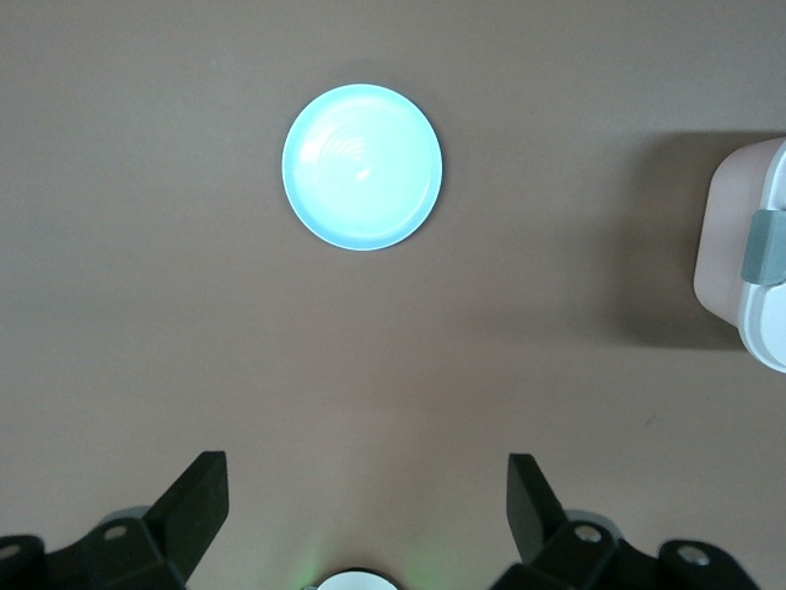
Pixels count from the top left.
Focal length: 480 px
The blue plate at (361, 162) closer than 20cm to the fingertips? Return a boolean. false
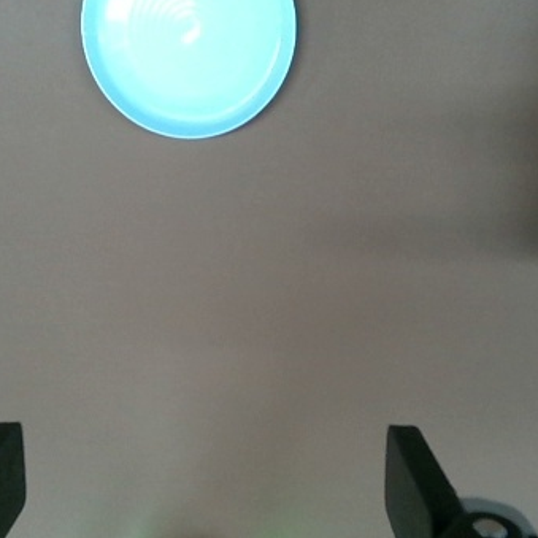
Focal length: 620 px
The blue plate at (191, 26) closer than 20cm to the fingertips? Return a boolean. false
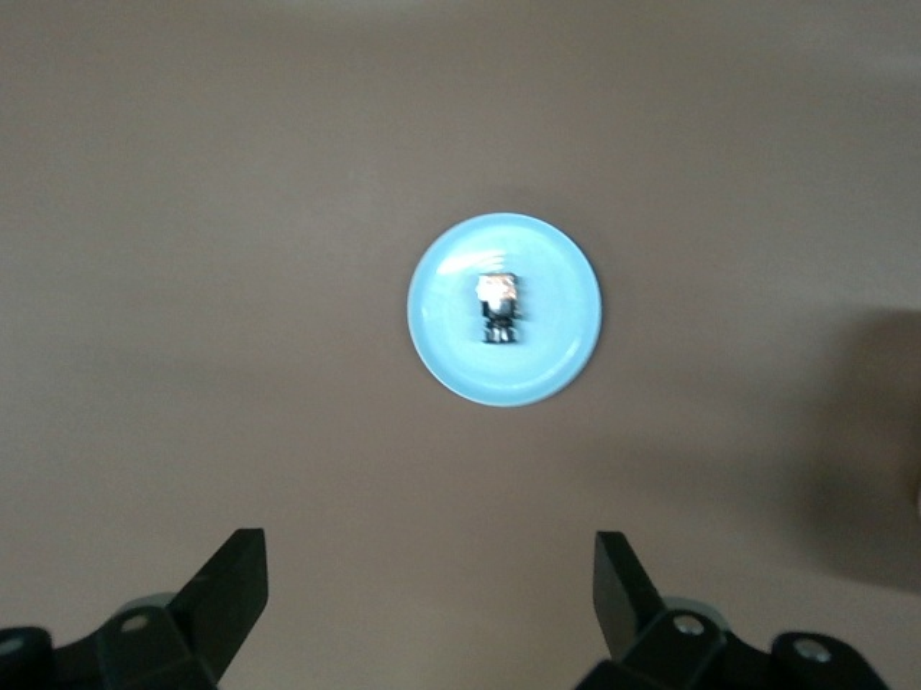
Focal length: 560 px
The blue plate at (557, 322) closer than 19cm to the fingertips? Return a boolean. false
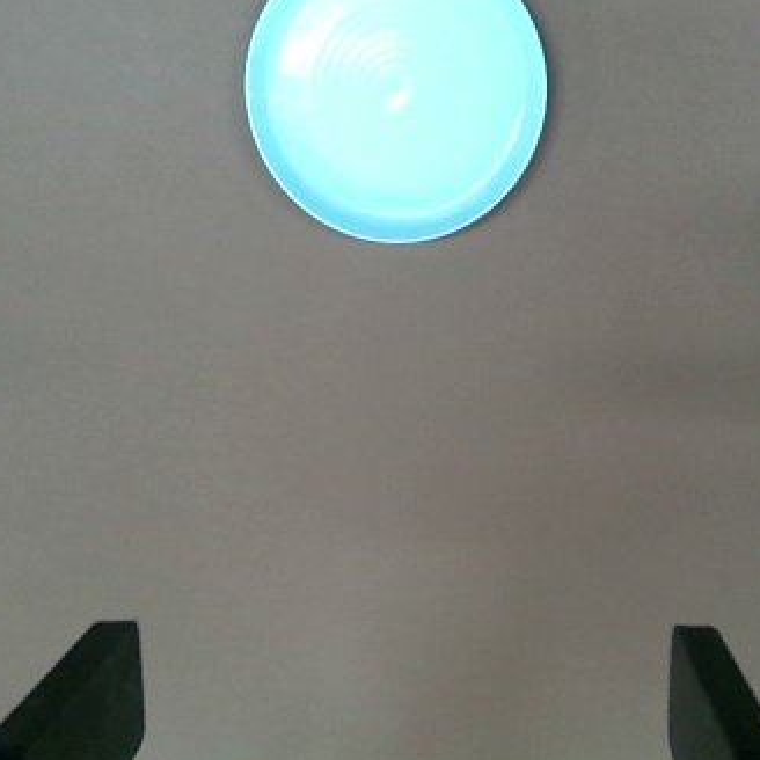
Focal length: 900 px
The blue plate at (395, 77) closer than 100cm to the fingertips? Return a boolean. true
